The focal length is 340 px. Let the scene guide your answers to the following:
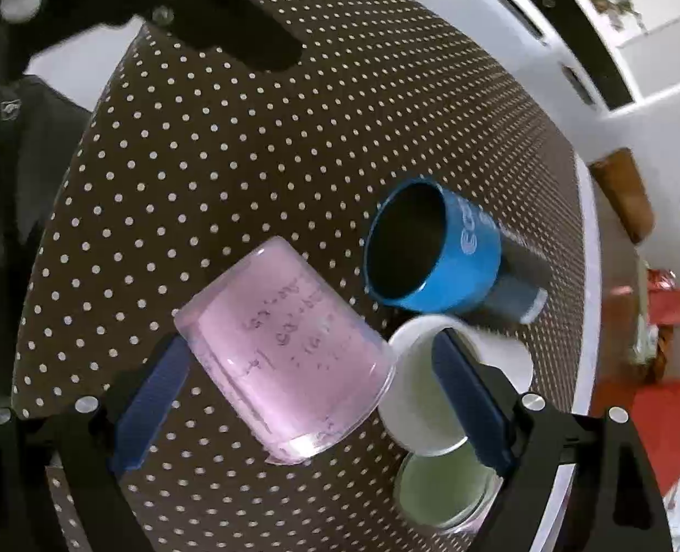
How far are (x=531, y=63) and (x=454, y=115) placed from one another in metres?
1.103

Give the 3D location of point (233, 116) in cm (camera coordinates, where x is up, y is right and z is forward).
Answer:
(7.6, -5.0, 14.3)

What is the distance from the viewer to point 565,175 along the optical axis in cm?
36.0

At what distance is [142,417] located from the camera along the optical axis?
7.2 centimetres

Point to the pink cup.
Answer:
[288,349]

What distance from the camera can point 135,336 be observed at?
4.57 inches

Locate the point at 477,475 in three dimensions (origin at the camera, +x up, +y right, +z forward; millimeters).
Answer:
(-116, 81, 160)

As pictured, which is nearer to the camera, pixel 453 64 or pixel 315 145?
pixel 315 145

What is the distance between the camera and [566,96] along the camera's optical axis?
99.1 cm

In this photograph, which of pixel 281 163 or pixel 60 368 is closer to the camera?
pixel 60 368

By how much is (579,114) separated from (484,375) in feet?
5.041

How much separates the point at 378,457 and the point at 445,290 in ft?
0.338

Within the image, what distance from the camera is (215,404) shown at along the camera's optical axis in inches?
5.15

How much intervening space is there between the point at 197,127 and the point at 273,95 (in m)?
0.046

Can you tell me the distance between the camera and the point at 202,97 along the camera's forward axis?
135 millimetres

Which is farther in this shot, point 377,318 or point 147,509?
point 377,318

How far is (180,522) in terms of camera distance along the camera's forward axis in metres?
0.114

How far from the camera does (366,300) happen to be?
17.4 centimetres
